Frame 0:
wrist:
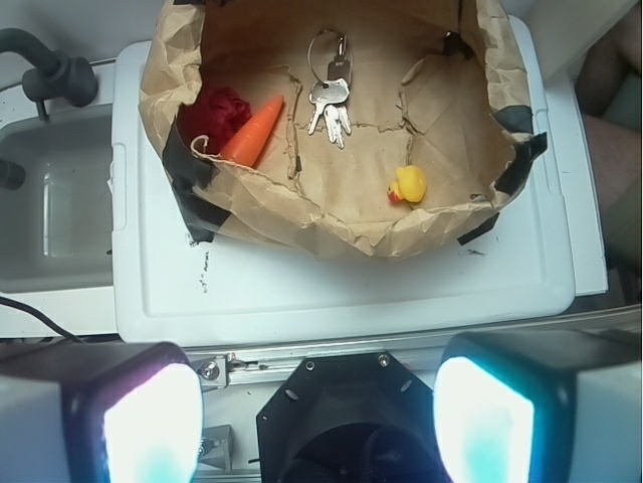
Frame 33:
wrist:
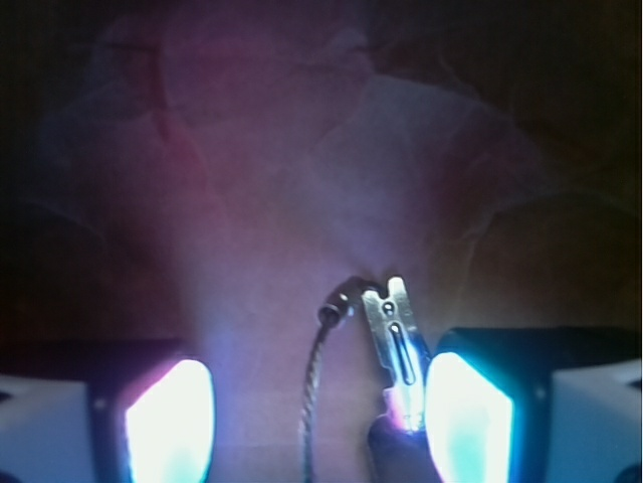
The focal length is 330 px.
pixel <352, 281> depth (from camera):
6.4 centimeters
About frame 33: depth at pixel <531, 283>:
6.9 centimeters
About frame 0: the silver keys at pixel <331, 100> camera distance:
30.3 centimeters
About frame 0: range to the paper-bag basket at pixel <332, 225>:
18.0 centimeters
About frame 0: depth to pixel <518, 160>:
18.2 centimeters
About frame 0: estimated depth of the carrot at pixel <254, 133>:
28.7 centimeters
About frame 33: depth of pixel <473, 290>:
6.7 centimeters
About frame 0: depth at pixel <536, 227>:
29.4 centimeters
